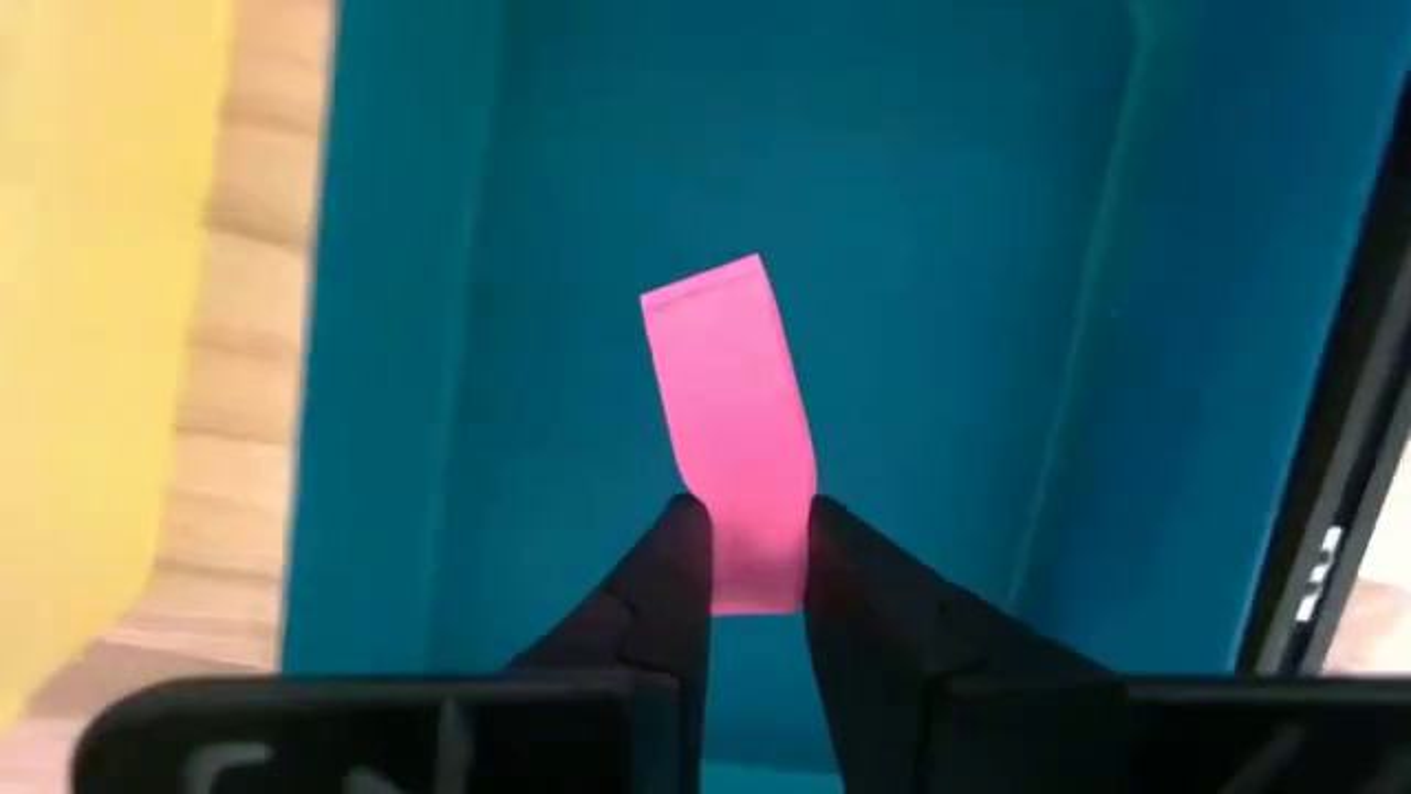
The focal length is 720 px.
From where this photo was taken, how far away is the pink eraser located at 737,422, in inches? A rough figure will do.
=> The z-distance from the camera to the pink eraser located at 737,422 is 4 inches.
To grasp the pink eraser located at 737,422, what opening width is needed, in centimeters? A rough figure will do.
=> For the pink eraser located at 737,422, the width is 2 centimeters.
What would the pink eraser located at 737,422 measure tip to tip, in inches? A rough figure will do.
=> Measured end to end, the pink eraser located at 737,422 is approximately 2 inches.
